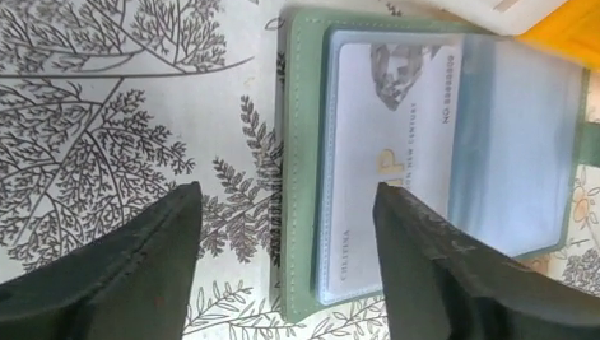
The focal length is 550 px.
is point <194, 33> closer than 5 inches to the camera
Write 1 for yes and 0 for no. 0
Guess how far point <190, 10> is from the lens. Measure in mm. 154 millimeters
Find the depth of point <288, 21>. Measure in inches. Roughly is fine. 7 inches
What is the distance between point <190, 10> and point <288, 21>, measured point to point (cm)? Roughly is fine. 3 centimeters
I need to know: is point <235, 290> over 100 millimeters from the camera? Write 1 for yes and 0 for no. 1
